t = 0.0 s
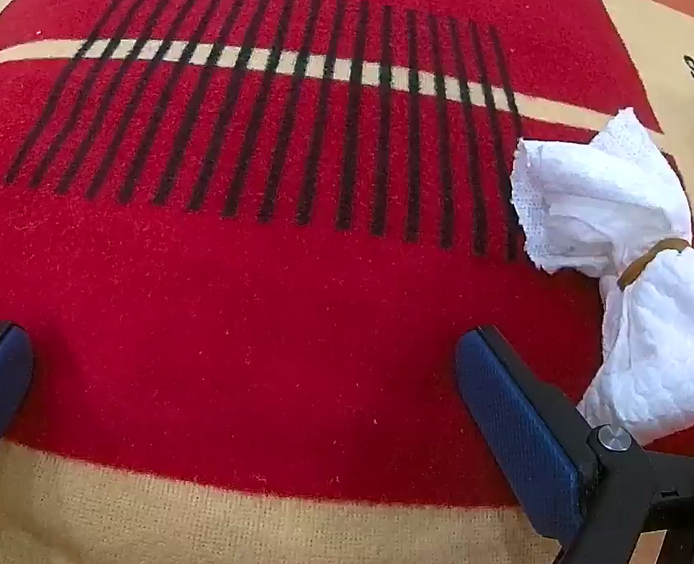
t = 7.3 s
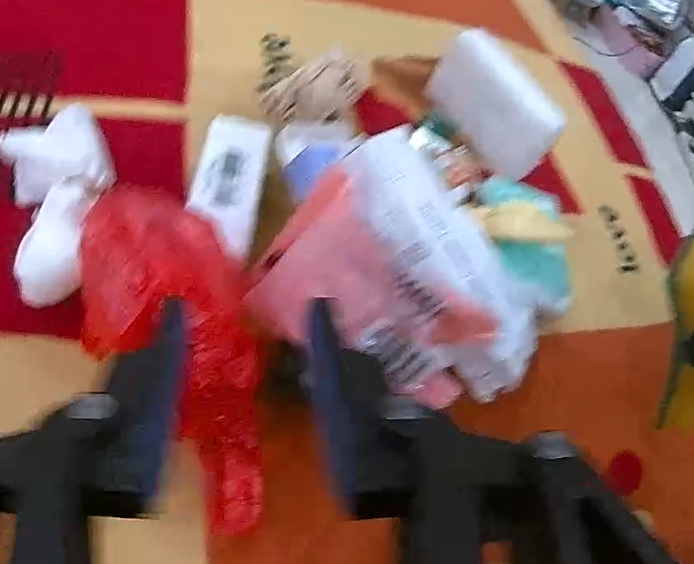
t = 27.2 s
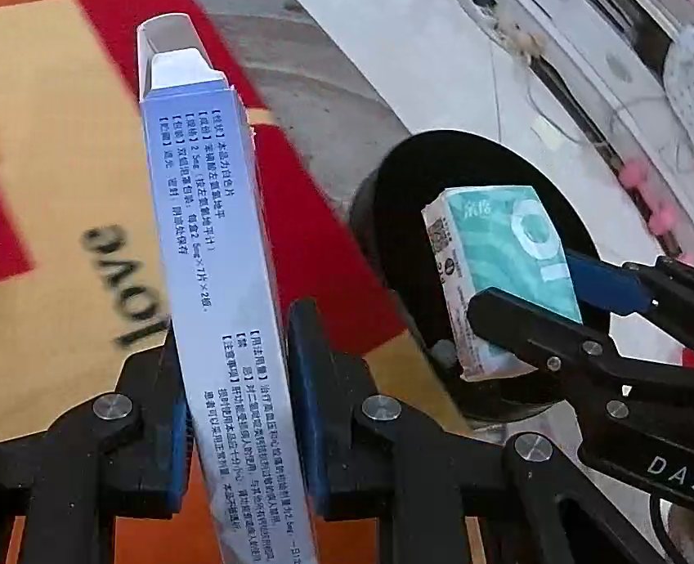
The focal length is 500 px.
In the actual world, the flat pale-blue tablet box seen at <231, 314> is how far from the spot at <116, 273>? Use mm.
129
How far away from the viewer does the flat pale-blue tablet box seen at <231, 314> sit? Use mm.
85
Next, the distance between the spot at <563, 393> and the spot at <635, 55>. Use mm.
1520
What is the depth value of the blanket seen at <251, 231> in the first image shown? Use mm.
121
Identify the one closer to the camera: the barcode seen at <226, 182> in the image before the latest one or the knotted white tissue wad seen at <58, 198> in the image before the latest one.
knotted white tissue wad
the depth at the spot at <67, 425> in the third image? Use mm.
69
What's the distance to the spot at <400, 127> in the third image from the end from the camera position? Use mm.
144
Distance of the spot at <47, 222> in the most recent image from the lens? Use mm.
186
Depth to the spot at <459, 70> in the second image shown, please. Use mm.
286
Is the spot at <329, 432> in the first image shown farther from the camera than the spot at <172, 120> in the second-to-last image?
nope
